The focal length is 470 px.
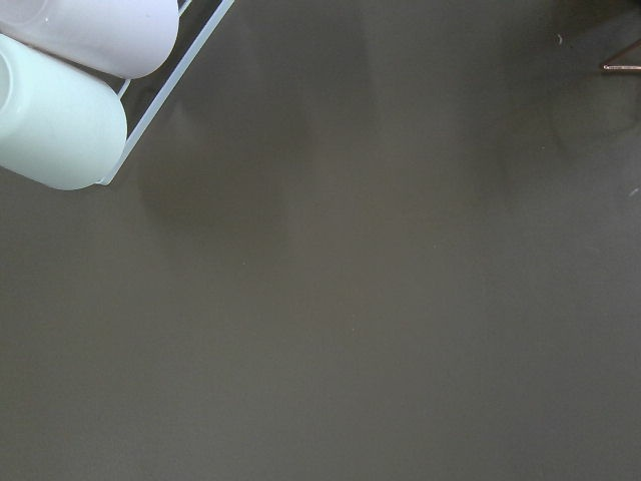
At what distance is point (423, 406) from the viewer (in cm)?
38.2

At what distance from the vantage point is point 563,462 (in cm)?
38.3

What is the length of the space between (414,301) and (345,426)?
11.7cm

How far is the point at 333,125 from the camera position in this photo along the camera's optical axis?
37.4 centimetres

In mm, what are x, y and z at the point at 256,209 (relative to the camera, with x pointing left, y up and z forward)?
(52, 27, 377)

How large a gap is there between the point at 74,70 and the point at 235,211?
0.153 metres

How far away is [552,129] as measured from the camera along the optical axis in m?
0.374

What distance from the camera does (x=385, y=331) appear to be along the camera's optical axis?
0.380 m

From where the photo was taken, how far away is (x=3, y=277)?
0.379 m

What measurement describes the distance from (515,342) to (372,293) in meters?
0.124

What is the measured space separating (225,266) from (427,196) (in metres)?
0.172

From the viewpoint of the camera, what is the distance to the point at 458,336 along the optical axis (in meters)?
0.380

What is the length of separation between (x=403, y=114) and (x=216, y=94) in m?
0.150

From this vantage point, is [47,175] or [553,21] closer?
[47,175]

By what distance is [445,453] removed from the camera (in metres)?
0.383

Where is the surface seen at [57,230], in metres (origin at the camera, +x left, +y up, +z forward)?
(0.214, 0.010, 0.377)

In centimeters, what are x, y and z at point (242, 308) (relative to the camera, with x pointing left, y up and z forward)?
(6.4, -5.3, 37.9)

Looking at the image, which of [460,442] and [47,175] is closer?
[47,175]

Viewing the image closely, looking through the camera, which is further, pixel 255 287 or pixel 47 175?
pixel 255 287

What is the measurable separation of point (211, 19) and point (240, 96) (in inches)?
2.40

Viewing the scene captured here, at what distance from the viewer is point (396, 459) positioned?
38.3 centimetres
